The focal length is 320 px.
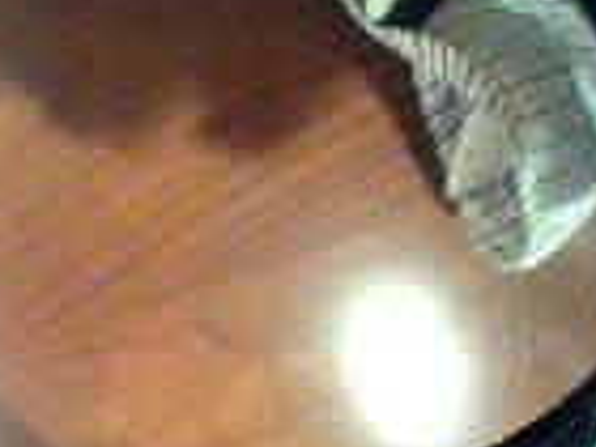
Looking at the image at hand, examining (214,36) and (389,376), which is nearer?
(214,36)

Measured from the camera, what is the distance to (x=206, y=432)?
4.11 inches

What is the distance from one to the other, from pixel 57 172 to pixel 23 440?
0.461ft

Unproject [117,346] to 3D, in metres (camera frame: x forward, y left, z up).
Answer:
(0.092, 0.058, -0.042)

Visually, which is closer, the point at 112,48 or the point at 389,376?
the point at 112,48

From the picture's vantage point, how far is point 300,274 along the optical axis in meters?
0.098

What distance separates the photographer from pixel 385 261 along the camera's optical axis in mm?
102

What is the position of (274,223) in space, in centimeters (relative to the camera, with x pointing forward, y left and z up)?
(9.4, 0.6, 0.0)

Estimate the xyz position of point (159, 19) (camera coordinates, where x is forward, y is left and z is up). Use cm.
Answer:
(8.0, 3.0, 5.8)

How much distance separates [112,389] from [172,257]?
2.36 inches

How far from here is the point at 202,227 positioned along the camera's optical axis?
91 mm

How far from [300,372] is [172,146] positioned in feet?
0.264

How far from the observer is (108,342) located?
0.091 m

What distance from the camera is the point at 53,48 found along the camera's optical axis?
0.241 feet

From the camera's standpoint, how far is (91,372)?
0.301 feet

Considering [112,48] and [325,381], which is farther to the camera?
[325,381]

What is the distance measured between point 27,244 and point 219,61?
0.274 ft

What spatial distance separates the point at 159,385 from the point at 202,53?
0.107 m

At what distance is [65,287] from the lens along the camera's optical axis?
85 millimetres

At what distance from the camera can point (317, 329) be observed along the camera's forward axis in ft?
0.337

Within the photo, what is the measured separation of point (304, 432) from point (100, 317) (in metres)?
0.087
